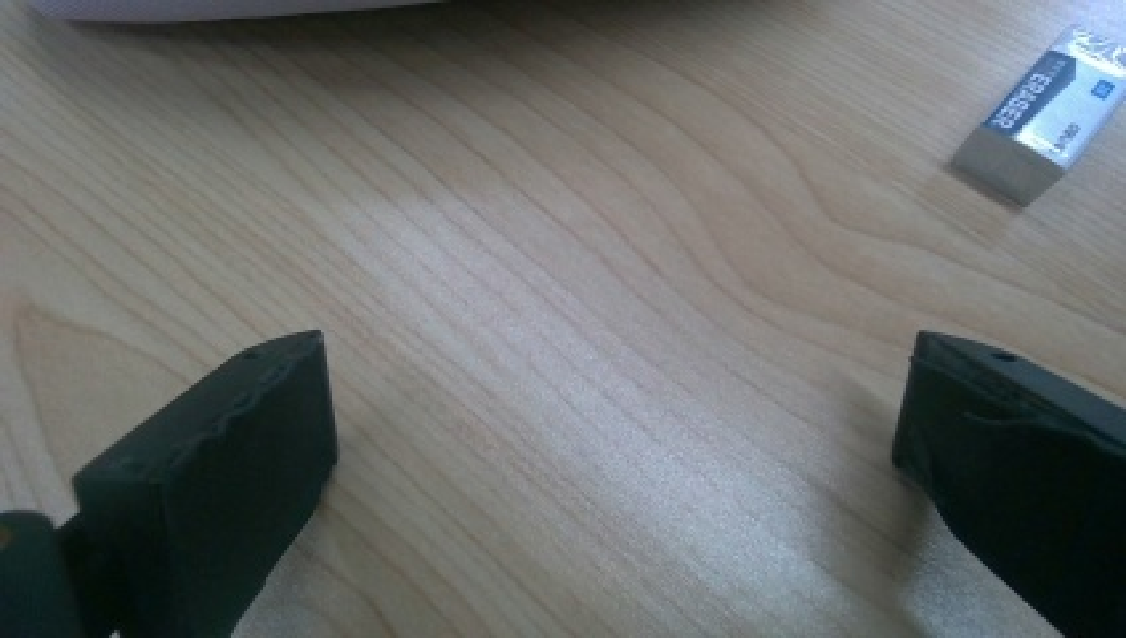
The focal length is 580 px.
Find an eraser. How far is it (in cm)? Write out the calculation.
Position in the image: (1047, 112)
Opposite edges: (1016, 86), (1085, 149)
Span in pixels = √((1085 − 1016)² + (149 − 86)²) = 93 px
Actual span ≈ 1.8 cm
Distance from the camera = focal length × actual span / span in pixels = 580 × 1.8 / 93 = 11.2 cm
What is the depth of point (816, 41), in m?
0.142
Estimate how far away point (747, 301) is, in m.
0.110
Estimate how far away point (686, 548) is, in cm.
9.0
